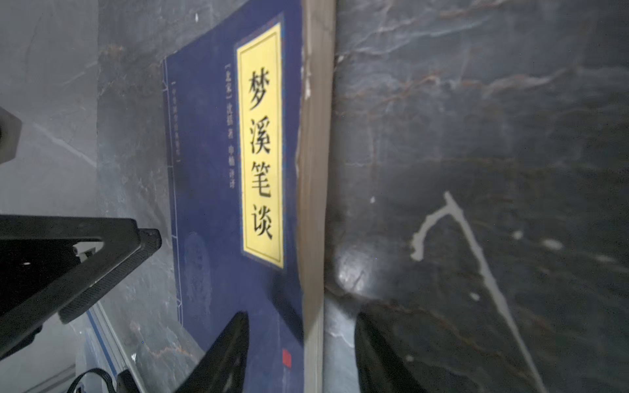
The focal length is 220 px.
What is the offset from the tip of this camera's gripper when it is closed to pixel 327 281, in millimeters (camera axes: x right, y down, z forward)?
(14, -13, 10)

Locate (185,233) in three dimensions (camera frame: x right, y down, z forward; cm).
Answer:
(-8.1, 2.4, 15.8)

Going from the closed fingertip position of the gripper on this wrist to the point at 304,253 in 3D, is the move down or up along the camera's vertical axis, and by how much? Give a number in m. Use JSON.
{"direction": "up", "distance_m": 0.029}

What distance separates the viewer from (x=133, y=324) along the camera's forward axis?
0.261 meters

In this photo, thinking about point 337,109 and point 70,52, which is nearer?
point 337,109

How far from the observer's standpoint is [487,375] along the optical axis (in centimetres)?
7.3

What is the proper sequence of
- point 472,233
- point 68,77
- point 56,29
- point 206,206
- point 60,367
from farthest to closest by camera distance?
1. point 60,367
2. point 68,77
3. point 56,29
4. point 206,206
5. point 472,233

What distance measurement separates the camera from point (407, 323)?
0.282 ft

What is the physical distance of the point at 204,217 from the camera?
13.8cm

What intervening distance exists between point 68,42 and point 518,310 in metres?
0.458

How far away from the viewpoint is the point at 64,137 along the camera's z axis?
12.10 inches

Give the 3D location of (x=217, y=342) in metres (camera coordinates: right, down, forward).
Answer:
(-0.027, 0.045, 0.074)

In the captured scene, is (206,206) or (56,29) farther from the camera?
(56,29)

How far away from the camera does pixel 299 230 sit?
9.0cm

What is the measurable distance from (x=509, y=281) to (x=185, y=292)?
187 millimetres

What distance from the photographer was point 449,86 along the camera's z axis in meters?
0.071

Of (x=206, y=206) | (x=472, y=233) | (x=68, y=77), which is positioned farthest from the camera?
(x=68, y=77)

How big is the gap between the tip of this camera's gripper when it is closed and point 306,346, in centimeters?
1.2

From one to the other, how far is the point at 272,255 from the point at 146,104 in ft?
0.574

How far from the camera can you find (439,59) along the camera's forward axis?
71mm

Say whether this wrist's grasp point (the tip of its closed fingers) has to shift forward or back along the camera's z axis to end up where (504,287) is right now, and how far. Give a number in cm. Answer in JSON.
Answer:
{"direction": "back", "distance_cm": 2.6}

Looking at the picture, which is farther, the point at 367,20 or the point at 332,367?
the point at 332,367

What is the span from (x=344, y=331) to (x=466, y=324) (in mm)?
48

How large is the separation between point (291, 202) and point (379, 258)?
0.137ft

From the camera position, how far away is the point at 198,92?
0.128 meters

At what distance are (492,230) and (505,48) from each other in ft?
0.163

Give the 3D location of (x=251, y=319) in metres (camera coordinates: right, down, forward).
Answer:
(-0.026, 0.061, 0.118)
